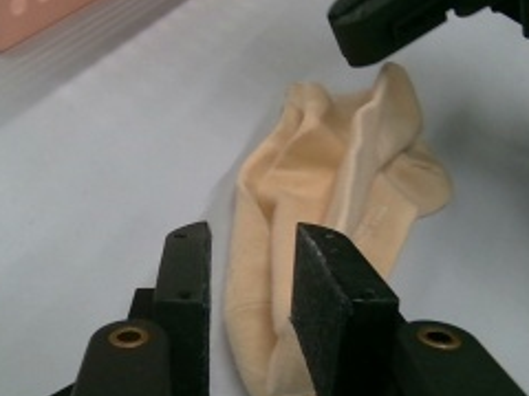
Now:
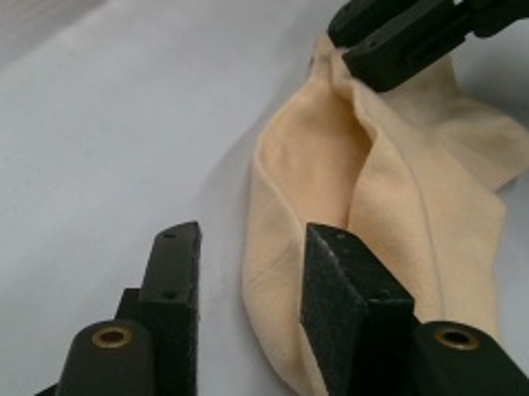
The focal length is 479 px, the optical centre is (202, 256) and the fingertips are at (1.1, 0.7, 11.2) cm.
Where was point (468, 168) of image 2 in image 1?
[406, 198]
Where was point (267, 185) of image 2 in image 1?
[251, 205]
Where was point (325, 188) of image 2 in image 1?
[301, 205]
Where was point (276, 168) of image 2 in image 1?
[259, 188]
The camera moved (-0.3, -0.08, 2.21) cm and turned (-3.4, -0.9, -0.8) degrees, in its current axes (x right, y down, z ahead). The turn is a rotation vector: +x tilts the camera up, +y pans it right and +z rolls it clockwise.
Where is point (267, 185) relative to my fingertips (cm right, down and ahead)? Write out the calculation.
In image 1: (251, 205)
Lens distortion: small
With the camera's turn undone = (251, 205) rotated by (3.4, 0.9, 0.8) degrees = (260, 177)
Parallax in y = 177 - 185 = -8 px, too small to triangulate
Depth: about 16.2 cm
Right of the camera = (x - centre x) * depth / focal length = (267 - 202) * 16.2 / 479 = 2.2 cm
Down from the camera = (y - centre y) * depth / focal length = (185 - 256) * 16.2 / 479 = -2.4 cm
From the fingertips = (right, down, depth) - fingertips = (2.2, -2.4, 16.2) - (1.1, 0.7, 11.2) = (1.1, -3.1, 5.0) cm
Is that point where the fingertips would close? no
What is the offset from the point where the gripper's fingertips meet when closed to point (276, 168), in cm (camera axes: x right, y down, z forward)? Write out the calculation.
In image 1: (259, 188)
Lens distortion: small
With the camera's turn undone = (259, 188) rotated by (3.4, 0.9, 0.8) degrees = (268, 159)
Parallax in y = 159 - 168 = -9 px, too small to triangulate
Depth: about 17.2 cm
Right of the camera = (x - centre x) * depth / focal length = (276 - 202) * 17.2 / 479 = 2.7 cm
Down from the camera = (y - centre y) * depth / focal length = (168 - 256) * 17.2 / 479 = -3.2 cm
From the fingertips = (right, down, depth) - fingertips = (2.7, -3.2, 17.2) - (1.1, 0.7, 11.2) = (1.6, -3.9, 6.0) cm
Is that point where the fingertips would close? no
